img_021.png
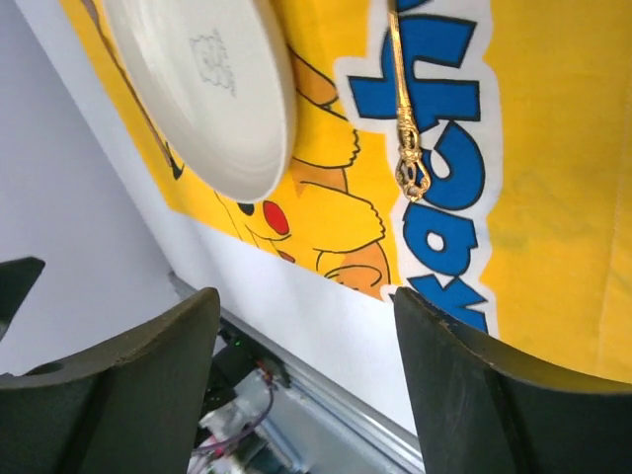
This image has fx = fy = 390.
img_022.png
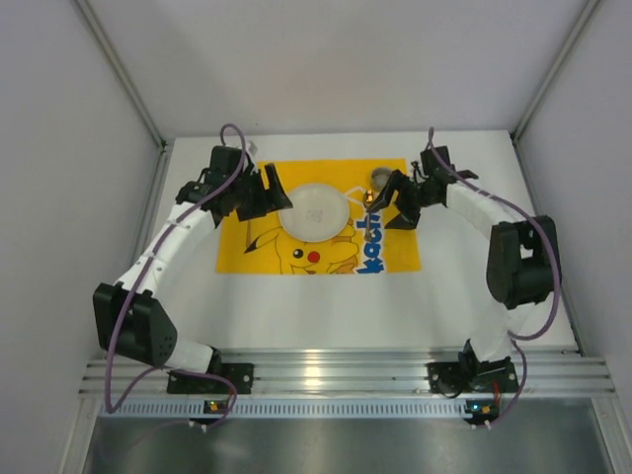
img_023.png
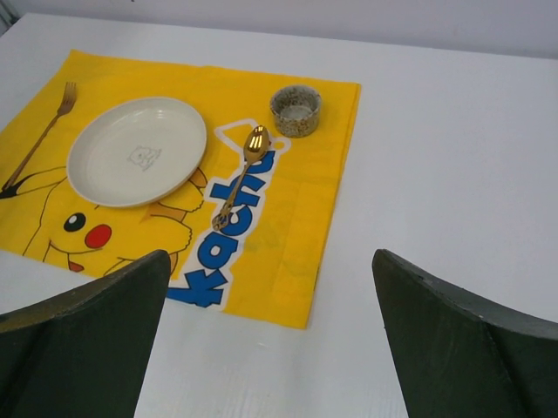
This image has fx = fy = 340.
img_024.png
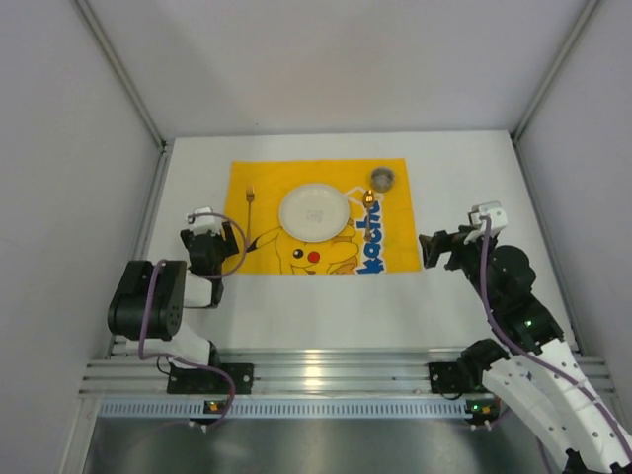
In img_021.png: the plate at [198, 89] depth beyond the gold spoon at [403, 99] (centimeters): 12.1
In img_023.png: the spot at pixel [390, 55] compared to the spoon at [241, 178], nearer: spoon at [241, 178]
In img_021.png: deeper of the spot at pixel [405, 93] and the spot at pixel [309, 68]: spot at pixel [309, 68]
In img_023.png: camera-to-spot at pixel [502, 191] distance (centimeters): 41.9
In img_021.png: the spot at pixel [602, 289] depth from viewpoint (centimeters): 16.1
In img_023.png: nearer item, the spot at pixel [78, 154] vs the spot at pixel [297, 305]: spot at pixel [297, 305]
